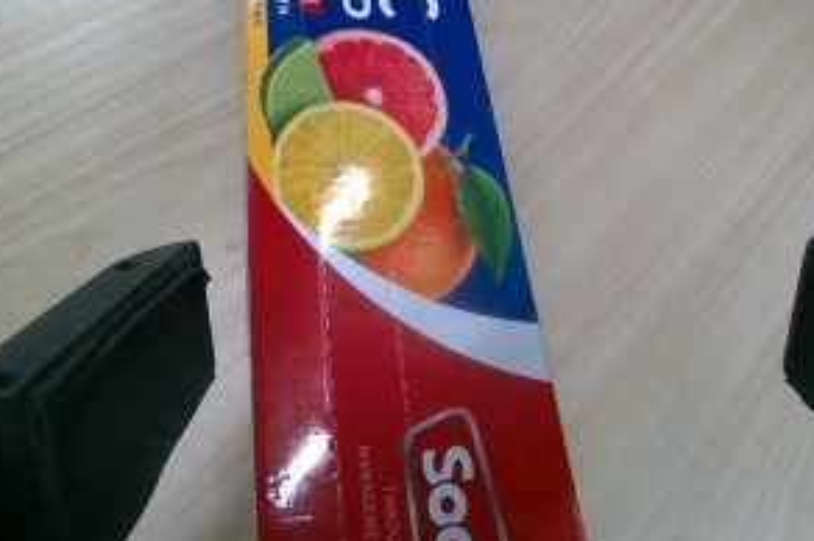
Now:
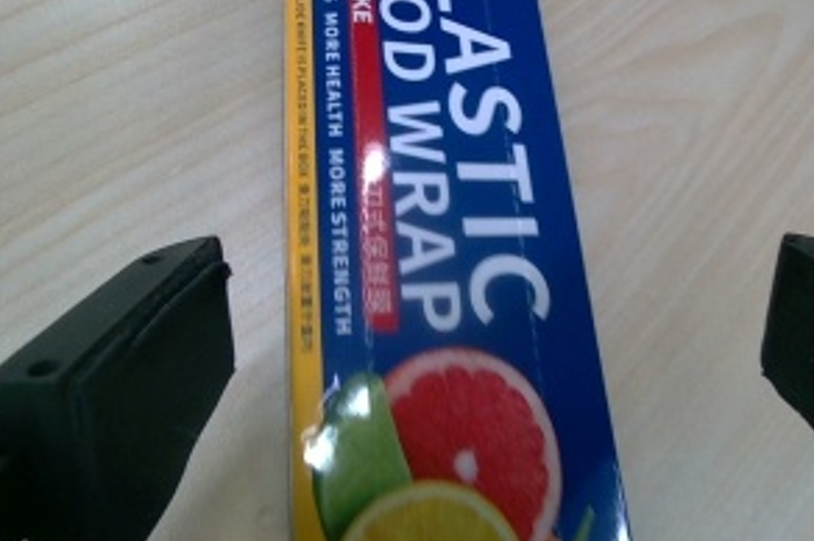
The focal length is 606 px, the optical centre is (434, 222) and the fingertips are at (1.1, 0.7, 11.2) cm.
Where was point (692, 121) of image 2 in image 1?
out of view
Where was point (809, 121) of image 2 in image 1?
out of view
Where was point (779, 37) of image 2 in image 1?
out of view
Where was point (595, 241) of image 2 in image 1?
[505, 70]
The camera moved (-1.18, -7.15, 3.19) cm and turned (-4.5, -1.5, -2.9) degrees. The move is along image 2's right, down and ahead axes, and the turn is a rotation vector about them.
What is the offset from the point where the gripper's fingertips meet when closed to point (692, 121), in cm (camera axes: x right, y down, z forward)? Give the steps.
In image 1: out of view, so can't triangulate
Depth by eye ≈ 19.0 cm
Right of the camera = (x - centre x) × depth / focal length = (692 - 434) × 19.0 / 606 = 8.1 cm
Down from the camera = (y - centre y) × depth / focal length = (121 - 222) × 19.0 / 606 = -3.2 cm
From the fingertips = (right, down, depth) - fingertips = (8.1, -3.2, 19.0) - (1.1, 0.7, 11.2) = (7.0, -3.9, 7.8) cm
Would the fingertips close on that exact spot? no
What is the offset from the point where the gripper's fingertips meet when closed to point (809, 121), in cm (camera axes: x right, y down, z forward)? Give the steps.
In image 1: out of view, so can't triangulate
Depth by eye ≈ 20.1 cm
Right of the camera ≈ 12.6 cm
Down from the camera ≈ -3.4 cm
From the fingertips = (right, down, depth) - fingertips = (12.6, -3.4, 20.1) - (1.1, 0.7, 11.2) = (11.5, -4.1, 8.9) cm
Would the fingertips close on that exact spot? no
